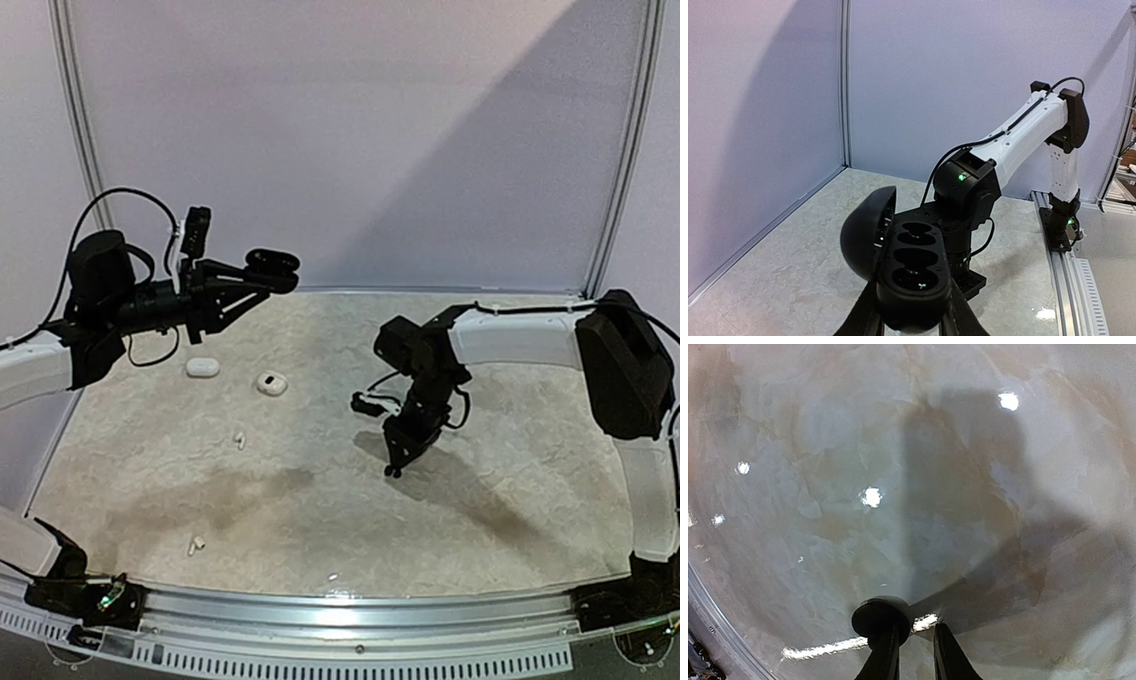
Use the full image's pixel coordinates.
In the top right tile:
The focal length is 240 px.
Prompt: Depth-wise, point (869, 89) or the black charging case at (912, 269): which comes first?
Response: The black charging case at (912, 269).

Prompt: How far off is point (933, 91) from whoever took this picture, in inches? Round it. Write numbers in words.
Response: Thirty inches.

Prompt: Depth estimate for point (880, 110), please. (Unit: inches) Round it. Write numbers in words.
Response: Thirty-three inches.

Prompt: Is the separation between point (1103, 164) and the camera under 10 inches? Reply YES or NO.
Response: NO.

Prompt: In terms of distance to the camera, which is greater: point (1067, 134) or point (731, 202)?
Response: Point (731, 202).

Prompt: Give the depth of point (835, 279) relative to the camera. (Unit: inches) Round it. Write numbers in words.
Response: Seventeen inches.

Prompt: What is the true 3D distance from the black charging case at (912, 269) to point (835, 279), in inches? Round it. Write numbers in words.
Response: Eighteen inches.

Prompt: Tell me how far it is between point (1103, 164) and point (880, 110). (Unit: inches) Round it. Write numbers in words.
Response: Thirty-three inches.

